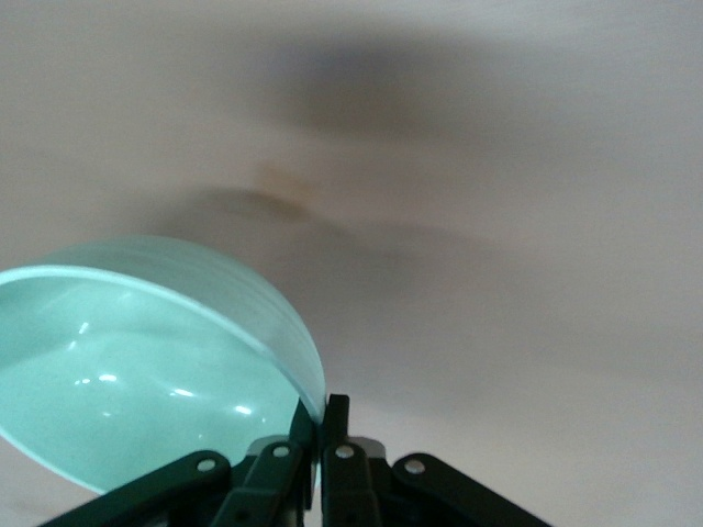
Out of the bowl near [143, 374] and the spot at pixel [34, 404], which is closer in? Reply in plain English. Closer: the spot at pixel [34, 404]
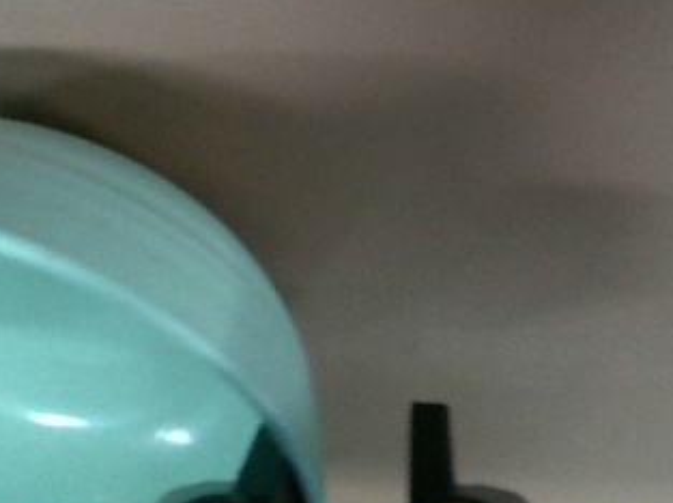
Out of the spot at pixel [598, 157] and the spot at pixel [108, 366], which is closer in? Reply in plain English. Closer: the spot at pixel [598, 157]
